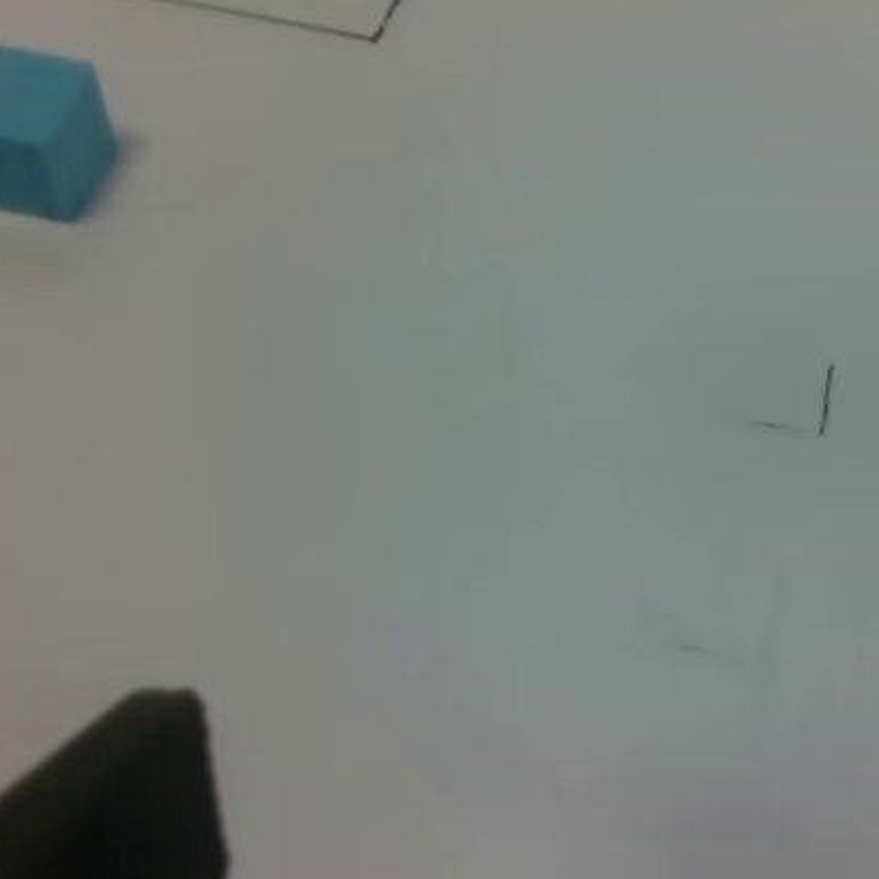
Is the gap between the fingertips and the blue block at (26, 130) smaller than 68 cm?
yes

